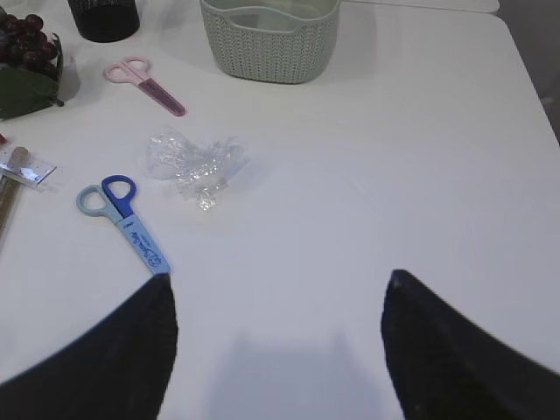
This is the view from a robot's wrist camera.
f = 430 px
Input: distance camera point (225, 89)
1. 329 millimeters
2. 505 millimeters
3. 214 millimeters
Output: 2
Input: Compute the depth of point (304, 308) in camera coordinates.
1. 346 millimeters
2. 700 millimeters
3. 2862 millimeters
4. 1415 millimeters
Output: 1
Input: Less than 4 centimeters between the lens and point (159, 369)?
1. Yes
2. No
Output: 2
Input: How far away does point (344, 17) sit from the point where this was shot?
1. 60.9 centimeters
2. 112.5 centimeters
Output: 1
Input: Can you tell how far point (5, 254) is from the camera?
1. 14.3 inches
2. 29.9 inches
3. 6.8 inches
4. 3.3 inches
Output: 1
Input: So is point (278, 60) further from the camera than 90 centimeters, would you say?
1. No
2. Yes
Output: 1
